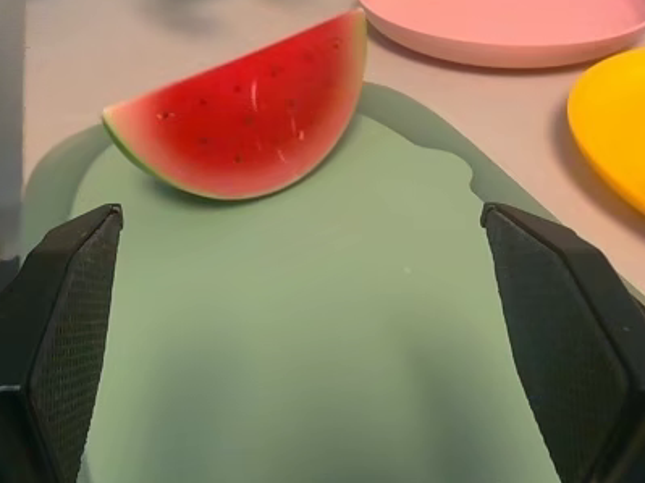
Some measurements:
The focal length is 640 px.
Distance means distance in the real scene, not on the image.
1. The spot at pixel (603, 199) and the spot at pixel (463, 189): distance?
57 mm
2. Of the two, the spot at pixel (590, 409) and the spot at pixel (62, 197), which is closest to the camera?
The spot at pixel (590, 409)
3. Find the depth of the wedge at (244, 118).
259 mm
